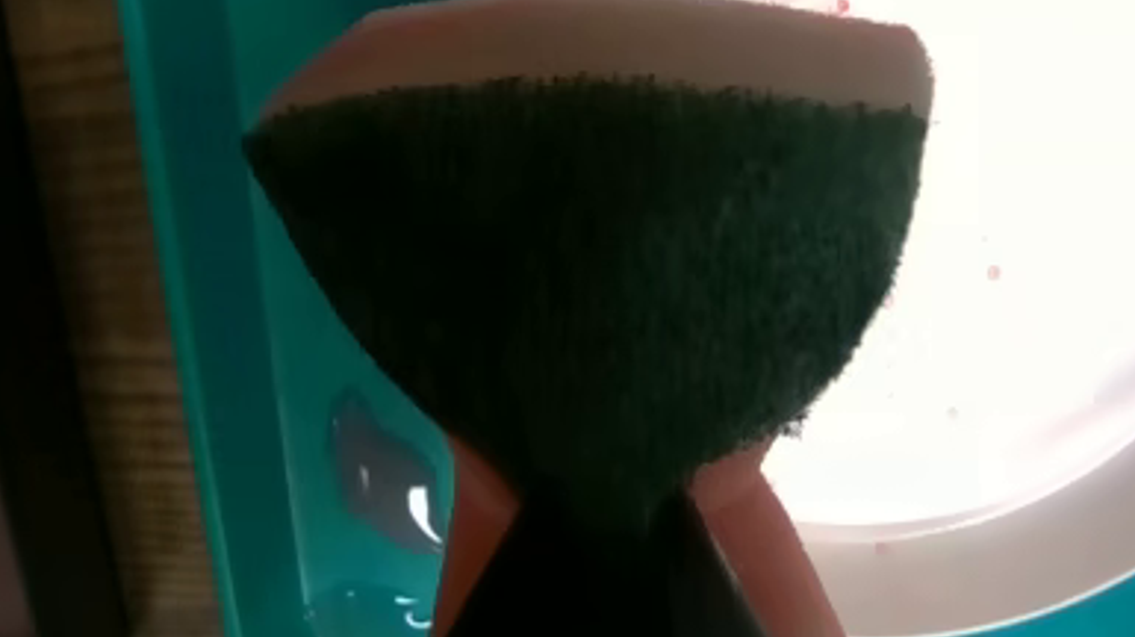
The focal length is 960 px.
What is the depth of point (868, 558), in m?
0.232
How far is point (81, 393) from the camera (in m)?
0.209
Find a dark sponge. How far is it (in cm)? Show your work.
Pixel: (596, 246)
Opposite edges: (545, 491), (591, 80)
Size in pixels = √((591 − 545)² + (491 − 80)²) = 414 px
Real size ≈ 3.7 cm
Distance = focal length × real size / size in pixels = 960 × 3.7 / 414 = 8.6 cm
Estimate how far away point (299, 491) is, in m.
0.218
